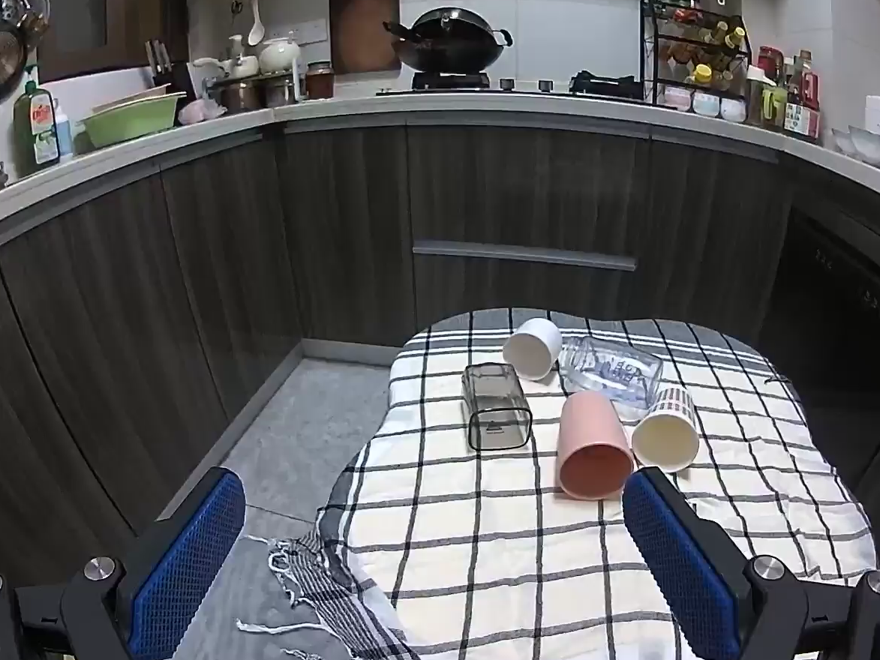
Sliding the pink cup located at (595, 462) straight sideways out of the frame, which way is the longer trip, left or right?
Left.
Starting at the middle of the photo, does the path to the pink cup located at (595, 462) head away from or towards the right border?
Towards.
